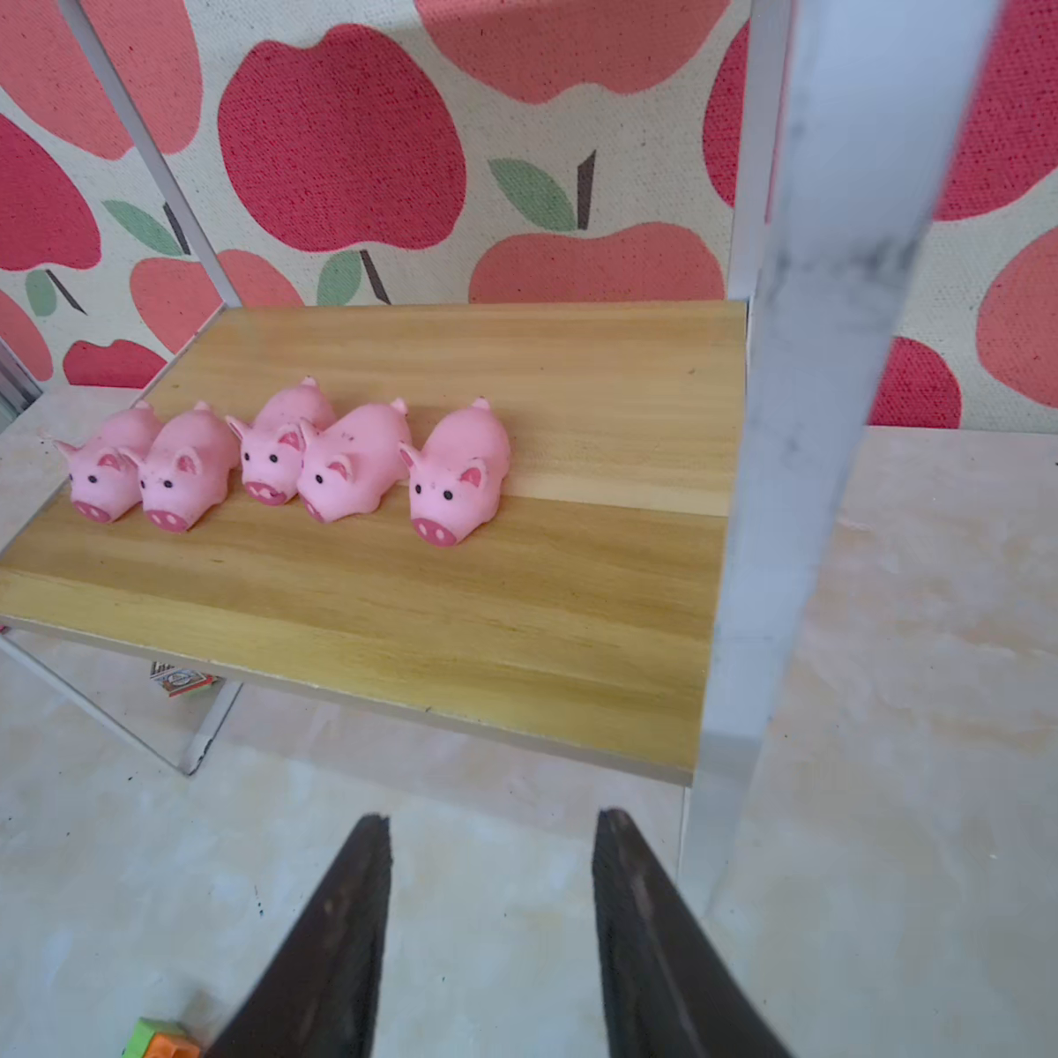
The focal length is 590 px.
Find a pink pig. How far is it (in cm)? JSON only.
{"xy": [460, 468], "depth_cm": 19.1}
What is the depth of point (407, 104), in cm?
38.2
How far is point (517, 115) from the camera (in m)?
0.370
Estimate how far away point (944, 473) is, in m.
0.378
